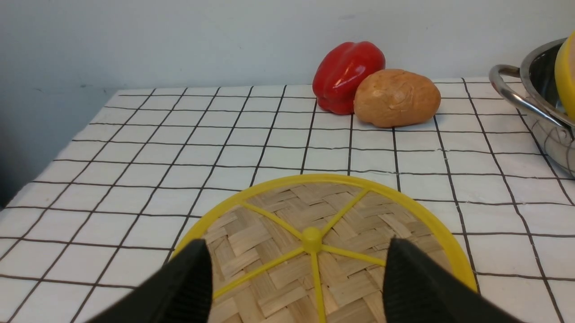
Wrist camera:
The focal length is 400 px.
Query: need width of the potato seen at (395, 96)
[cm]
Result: Around 6.2 centimeters
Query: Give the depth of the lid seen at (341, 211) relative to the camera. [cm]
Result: Around 31.9 centimeters
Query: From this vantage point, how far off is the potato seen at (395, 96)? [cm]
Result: Around 42.5 centimeters
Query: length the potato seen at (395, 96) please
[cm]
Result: Around 9.3 centimeters
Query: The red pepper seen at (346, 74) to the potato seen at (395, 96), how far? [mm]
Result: Around 65 millimeters
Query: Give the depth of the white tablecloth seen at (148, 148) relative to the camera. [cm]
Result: Around 46.7 centimeters
